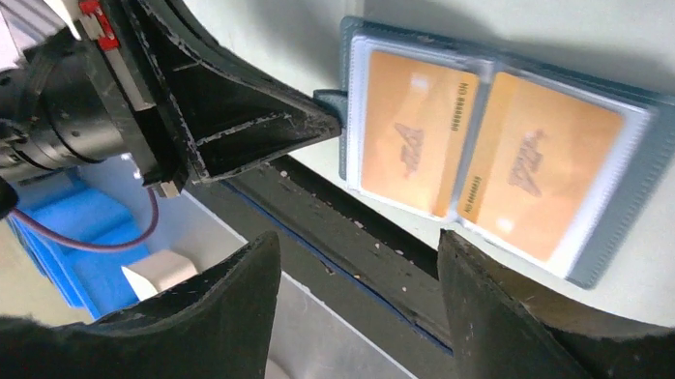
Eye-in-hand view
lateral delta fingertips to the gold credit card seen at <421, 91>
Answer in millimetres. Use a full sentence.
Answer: The left/right gap between the gripper fingers and the gold credit card seen at <421, 91> measures 30mm right.
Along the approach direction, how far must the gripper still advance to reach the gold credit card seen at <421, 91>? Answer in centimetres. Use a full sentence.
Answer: The gold credit card seen at <421, 91> lies ahead of the gripper tips, along the gripper axis, by 8.4cm.
